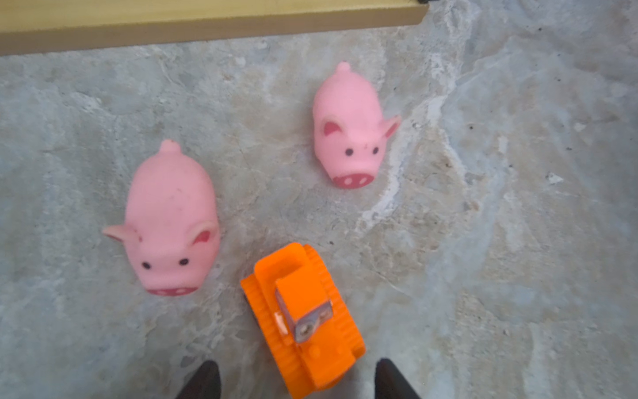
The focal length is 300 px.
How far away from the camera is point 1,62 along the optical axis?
0.13 metres

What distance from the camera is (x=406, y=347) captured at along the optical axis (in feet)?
0.38

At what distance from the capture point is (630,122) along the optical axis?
190mm

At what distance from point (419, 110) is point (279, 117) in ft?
0.25

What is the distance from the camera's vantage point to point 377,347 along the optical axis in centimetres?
11.5

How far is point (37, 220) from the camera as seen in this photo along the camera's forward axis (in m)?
0.11

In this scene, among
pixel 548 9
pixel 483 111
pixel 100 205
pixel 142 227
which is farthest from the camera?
pixel 548 9

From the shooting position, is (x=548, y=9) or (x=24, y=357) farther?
(x=548, y=9)

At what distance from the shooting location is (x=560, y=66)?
19.9 centimetres

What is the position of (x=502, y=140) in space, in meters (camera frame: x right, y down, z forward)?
(0.097, -0.029, 0.167)

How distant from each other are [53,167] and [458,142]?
0.19 meters

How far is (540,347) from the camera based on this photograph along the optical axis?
0.13m

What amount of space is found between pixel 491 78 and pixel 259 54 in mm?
136

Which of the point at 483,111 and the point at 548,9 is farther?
the point at 548,9

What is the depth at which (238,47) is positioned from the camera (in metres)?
0.16

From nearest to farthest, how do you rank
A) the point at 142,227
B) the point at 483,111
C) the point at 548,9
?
the point at 142,227, the point at 483,111, the point at 548,9

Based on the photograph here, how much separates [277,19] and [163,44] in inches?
2.40

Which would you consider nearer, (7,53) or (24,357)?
(24,357)

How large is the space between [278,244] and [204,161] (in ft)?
0.16

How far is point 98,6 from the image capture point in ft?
0.45

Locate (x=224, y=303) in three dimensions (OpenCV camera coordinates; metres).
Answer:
(-0.036, 0.037, 0.110)

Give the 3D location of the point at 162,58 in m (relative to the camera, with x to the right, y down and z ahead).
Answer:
(-0.081, -0.067, 0.147)

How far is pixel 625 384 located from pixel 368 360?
0.11 metres
